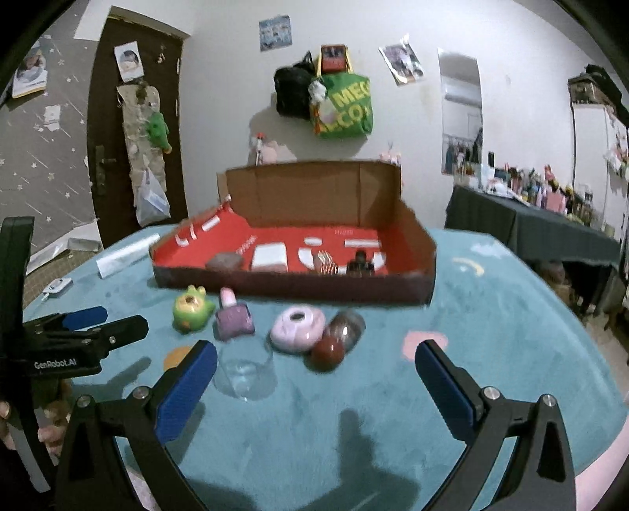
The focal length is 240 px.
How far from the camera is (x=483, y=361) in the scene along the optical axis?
0.165 m

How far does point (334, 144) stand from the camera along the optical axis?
1.258 metres

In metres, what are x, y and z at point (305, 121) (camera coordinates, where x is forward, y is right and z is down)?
(1.212, -0.057, -0.887)

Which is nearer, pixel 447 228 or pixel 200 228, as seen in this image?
pixel 200 228

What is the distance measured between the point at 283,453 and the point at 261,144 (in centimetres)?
145.9

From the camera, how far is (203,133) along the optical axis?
1304mm

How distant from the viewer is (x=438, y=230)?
49.0 cm

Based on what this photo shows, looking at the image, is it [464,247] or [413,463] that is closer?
[413,463]

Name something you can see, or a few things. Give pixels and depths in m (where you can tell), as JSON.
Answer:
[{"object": "clear glass cup", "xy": [244, 370]}, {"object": "green frog-shaped toy", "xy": [190, 309], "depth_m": 0.211}, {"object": "teal tablecloth", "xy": [491, 334], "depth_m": 0.192}, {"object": "dark bottle", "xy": [360, 263], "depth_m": 0.292}, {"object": "white rectangular block", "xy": [269, 256], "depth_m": 0.306}, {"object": "small dark jar", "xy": [348, 324], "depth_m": 0.195}]

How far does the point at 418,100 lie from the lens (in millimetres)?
1044

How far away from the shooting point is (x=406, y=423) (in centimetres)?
12.9

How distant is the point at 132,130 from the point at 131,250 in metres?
1.089

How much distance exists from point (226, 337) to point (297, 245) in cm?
23.5

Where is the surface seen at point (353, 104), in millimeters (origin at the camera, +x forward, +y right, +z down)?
(1001, 197, -856)

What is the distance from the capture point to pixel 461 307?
0.781 ft

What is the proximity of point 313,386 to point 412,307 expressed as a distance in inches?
5.60

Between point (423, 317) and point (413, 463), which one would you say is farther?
point (423, 317)

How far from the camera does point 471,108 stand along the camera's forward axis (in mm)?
989
